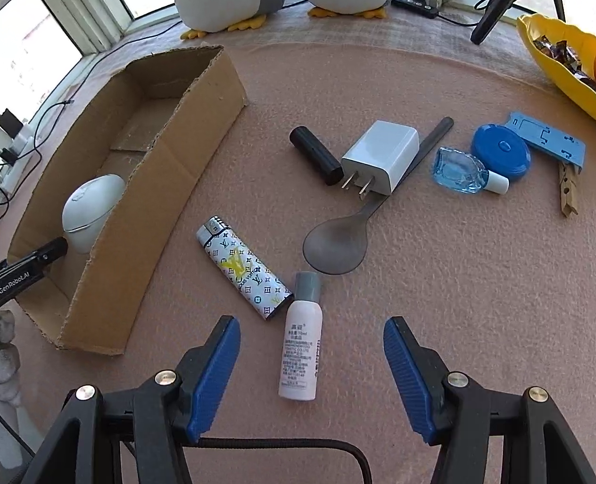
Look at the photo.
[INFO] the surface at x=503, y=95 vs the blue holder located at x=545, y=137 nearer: the blue holder located at x=545, y=137
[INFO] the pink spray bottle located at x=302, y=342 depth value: 0.147 m
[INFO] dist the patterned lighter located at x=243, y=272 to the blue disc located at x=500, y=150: 0.202 m
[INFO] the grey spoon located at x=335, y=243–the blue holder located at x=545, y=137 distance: 0.201 m
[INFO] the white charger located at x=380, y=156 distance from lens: 0.168 m
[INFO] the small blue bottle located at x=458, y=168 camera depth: 0.169 m
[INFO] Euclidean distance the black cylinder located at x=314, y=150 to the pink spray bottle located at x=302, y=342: 0.127 m
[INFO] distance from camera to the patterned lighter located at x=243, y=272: 0.178 m
